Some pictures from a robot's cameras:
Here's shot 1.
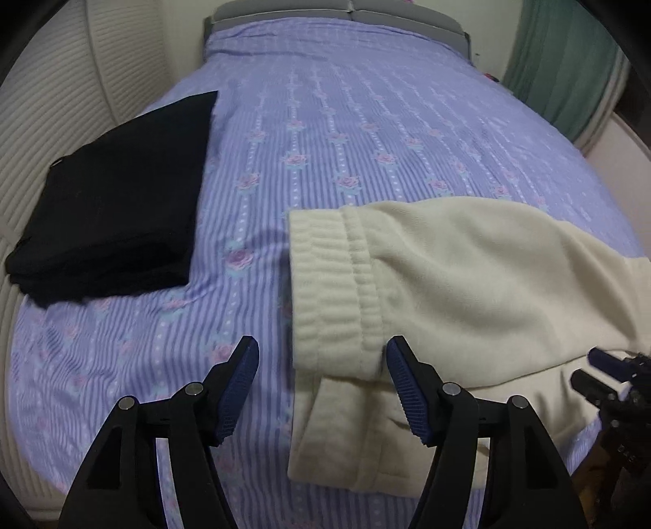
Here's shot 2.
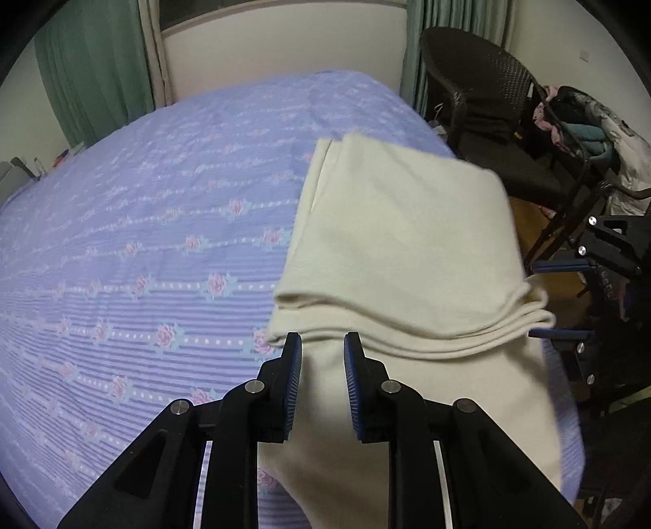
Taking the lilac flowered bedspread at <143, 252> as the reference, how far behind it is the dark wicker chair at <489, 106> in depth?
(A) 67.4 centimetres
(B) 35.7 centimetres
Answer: (B) 35.7 centimetres
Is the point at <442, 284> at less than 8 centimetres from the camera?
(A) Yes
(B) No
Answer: (B) No
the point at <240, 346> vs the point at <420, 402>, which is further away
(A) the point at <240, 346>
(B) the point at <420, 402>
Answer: (A) the point at <240, 346>
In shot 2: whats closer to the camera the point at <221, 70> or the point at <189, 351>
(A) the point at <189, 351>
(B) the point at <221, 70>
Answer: (A) the point at <189, 351>
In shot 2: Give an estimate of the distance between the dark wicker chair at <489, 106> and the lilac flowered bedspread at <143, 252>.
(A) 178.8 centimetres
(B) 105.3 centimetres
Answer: (B) 105.3 centimetres
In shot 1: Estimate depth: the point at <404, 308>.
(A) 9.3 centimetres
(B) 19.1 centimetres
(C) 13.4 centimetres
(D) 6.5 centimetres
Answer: (C) 13.4 centimetres
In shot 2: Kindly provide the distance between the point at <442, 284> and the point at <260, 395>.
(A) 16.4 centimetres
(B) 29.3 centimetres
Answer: (A) 16.4 centimetres
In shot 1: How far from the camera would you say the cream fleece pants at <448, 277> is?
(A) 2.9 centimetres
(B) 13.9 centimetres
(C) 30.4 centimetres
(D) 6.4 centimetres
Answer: (B) 13.9 centimetres
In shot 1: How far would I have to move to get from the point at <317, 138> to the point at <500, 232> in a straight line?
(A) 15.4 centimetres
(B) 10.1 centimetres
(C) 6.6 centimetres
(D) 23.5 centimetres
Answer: (D) 23.5 centimetres
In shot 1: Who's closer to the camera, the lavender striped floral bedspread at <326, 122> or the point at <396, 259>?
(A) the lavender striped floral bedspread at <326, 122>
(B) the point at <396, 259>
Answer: (B) the point at <396, 259>
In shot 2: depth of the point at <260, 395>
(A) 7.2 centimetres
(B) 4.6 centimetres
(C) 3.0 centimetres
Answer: (A) 7.2 centimetres
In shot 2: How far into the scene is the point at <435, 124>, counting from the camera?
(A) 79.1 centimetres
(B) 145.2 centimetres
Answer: (A) 79.1 centimetres
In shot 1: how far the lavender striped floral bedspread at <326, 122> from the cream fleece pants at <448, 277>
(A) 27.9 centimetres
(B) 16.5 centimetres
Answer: (A) 27.9 centimetres
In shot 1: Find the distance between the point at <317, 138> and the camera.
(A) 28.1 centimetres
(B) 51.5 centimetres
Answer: (A) 28.1 centimetres
